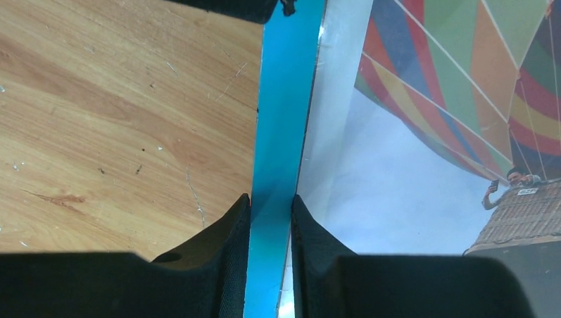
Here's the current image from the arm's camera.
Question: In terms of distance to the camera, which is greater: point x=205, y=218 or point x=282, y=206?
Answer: point x=205, y=218

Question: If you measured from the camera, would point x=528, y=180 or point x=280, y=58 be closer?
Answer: point x=280, y=58

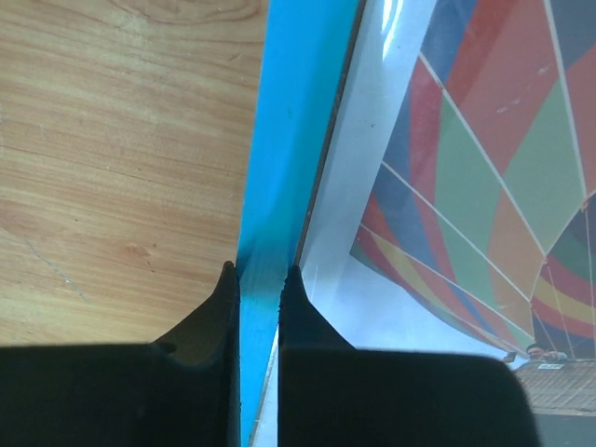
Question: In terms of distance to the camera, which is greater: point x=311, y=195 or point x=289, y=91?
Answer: point x=311, y=195

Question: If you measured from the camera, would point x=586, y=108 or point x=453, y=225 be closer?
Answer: point x=586, y=108

